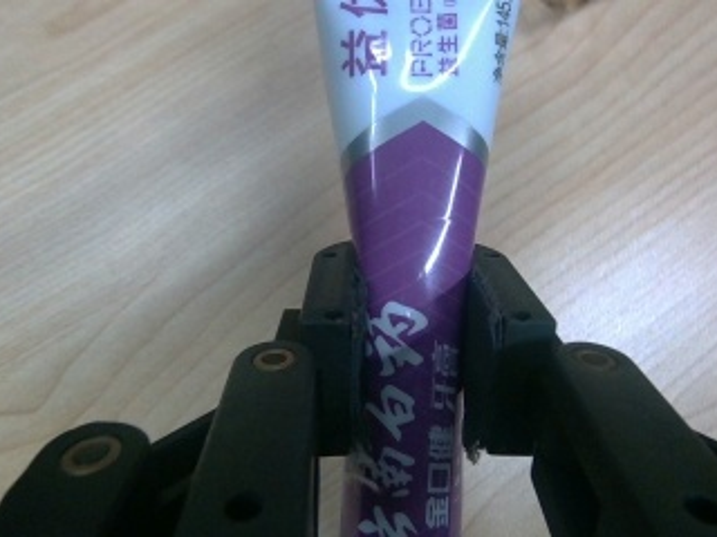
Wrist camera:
How far is it from the toothpaste tube at pixel (422, 177) over to point (608, 36) in millimetres? Leave out the unit. 129
Does point (34, 363) or the toothpaste tube at pixel (422, 177) sit farther from the camera? point (34, 363)
Tell me the distance from the camera to point (518, 151). (Unit: millimetres) Leave out the unit. 163
What is the depth value of point (608, 36) in millimetres? Leave out the unit. 166
